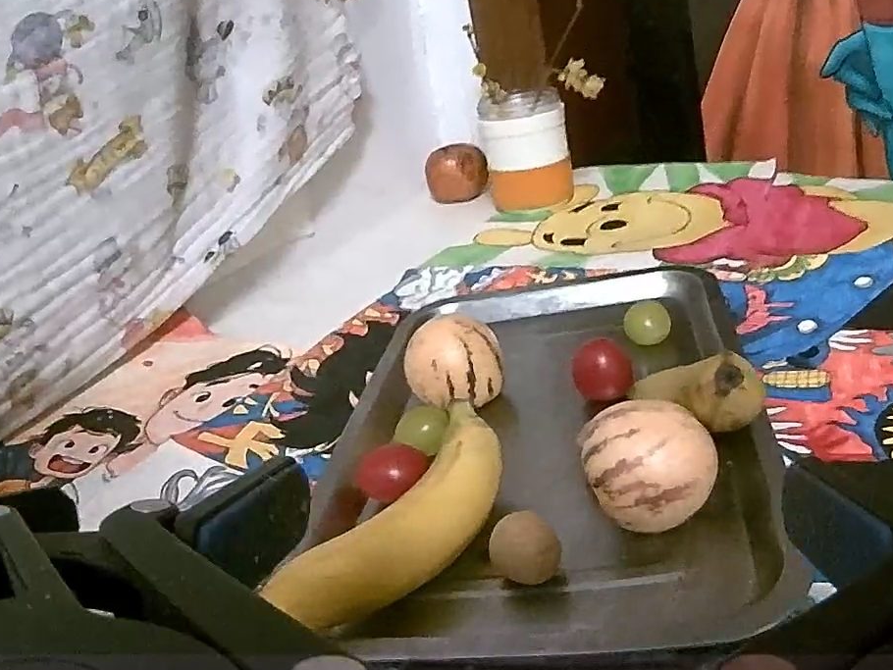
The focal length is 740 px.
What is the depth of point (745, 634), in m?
0.205
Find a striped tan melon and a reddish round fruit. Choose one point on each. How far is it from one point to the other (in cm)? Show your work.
Striped tan melon: pixel (648, 464), depth ≈ 25.7 cm
Reddish round fruit: pixel (456, 172), depth ≈ 74.3 cm
Gap in the image plane ≈ 22.2 cm
Depth gap = 74.3 - 25.7 = 48.6 cm
Distance = √(gap in the image plane² + depth gap²) = √(22.2² + 48.6²) = 53.4 cm
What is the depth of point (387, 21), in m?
0.729
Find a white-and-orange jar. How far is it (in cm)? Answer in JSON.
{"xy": [526, 159], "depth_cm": 67.1}
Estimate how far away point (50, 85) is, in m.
0.384
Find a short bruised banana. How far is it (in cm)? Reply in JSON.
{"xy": [709, 389], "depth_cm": 26.8}
